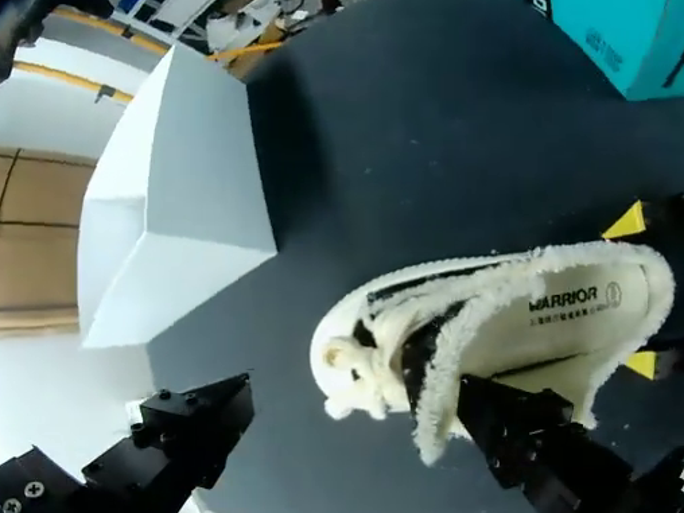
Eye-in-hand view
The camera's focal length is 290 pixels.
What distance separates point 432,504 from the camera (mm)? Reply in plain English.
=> The camera sees point 432,504 at a depth of 176 mm.
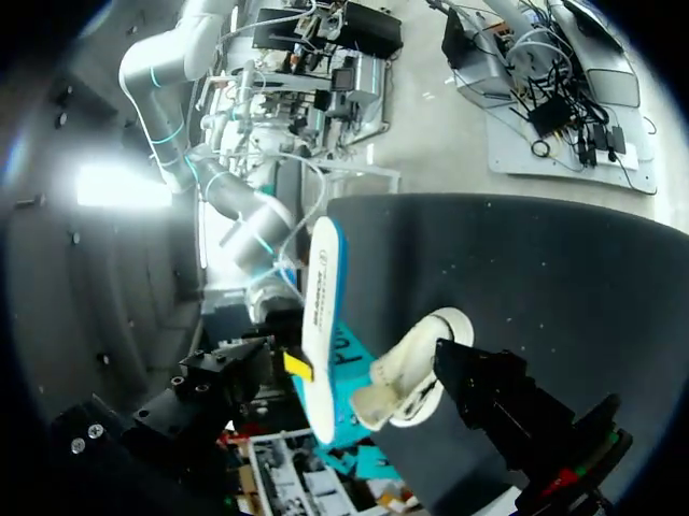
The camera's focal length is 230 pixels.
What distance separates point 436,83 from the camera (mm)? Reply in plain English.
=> The camera sees point 436,83 at a depth of 1030 mm.
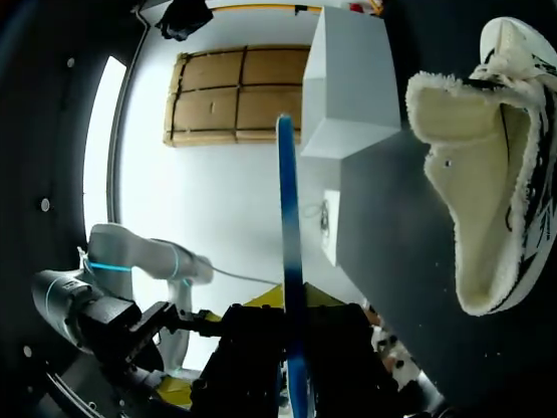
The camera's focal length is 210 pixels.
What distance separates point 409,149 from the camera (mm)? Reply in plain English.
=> The camera sees point 409,149 at a depth of 288 mm.
